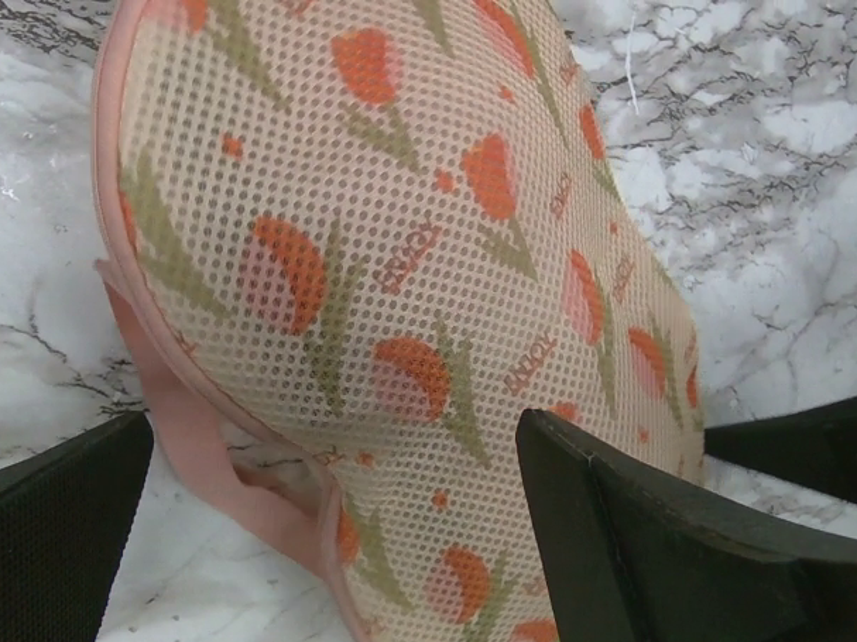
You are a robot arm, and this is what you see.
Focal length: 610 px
quick check: the cream dome bag at [384, 274] left or right of the tool tip right
Would the gripper have to move left or right to meet the pink strap at [184, 416]? left
Along the approach axis, how far is the pink strap at [184, 416] ahead of the jaws? roughly 1.2 inches
